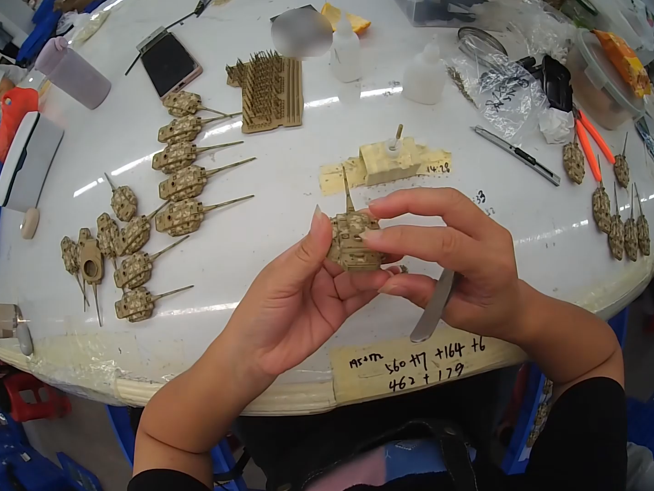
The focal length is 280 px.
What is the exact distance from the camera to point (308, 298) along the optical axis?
0.649 feet

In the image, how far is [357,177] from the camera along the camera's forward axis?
0.27 metres

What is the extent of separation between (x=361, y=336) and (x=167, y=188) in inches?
10.41

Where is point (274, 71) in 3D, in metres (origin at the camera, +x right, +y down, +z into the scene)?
(-0.062, -0.216, 0.297)

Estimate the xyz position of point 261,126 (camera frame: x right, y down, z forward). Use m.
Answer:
(-0.072, -0.133, 0.289)

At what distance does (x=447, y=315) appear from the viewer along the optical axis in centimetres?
15.2

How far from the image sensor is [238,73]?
29.8 centimetres

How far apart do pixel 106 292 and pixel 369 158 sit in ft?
1.20

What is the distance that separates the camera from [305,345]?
18.1cm

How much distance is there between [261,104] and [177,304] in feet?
0.81

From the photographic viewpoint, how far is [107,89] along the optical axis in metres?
0.33

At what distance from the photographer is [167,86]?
1.019 ft

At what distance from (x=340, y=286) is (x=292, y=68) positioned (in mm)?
276

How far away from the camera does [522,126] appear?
0.829ft

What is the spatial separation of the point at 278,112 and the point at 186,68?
0.602 ft

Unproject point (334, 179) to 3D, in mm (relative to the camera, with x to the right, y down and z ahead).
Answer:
(8, -65, 277)

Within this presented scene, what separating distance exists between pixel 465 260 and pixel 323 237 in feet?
0.26

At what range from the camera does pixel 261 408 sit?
0.817 feet
